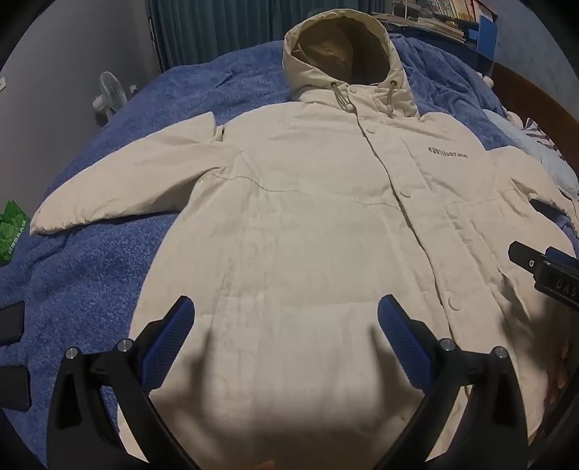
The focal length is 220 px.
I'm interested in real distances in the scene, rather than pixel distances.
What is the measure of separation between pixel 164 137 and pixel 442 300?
1.396 feet

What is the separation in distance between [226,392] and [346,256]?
0.133 meters

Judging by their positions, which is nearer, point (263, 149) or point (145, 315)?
point (145, 315)

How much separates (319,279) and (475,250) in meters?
0.172

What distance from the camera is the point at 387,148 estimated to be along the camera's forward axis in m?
0.294

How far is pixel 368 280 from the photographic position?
0.159 metres

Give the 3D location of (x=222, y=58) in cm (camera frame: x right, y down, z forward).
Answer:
(-27.0, -73.1, 66.6)

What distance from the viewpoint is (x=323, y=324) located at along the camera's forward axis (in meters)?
0.135

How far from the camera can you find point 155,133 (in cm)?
31.7

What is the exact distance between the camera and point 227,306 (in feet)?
0.474

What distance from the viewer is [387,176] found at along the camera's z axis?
0.847 ft

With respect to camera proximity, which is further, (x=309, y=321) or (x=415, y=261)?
(x=415, y=261)

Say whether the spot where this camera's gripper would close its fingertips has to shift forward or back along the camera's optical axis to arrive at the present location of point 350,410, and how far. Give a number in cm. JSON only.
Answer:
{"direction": "back", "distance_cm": 3.5}

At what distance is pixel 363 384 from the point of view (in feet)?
0.346

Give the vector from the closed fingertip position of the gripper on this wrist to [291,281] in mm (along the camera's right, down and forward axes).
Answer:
(3, -3, 29)

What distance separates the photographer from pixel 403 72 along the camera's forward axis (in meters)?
0.313

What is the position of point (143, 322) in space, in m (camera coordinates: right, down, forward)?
(-0.109, 0.065, 0.133)

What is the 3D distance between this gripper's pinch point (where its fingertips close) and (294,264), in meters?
0.042

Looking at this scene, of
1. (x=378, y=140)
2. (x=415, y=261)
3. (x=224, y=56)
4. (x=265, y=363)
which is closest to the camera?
(x=265, y=363)

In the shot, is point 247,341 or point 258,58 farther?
point 258,58

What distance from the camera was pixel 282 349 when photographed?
0.408 ft

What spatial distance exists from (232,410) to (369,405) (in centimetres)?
8.0

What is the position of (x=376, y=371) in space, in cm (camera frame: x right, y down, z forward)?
(5.4, 8.2, 11.0)

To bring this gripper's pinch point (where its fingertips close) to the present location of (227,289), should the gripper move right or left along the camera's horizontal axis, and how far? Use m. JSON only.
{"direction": "left", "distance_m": 0.043}

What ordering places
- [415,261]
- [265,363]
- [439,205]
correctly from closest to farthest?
[265,363]
[415,261]
[439,205]

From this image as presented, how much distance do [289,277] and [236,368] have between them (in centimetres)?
7.5

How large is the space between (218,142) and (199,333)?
0.252m
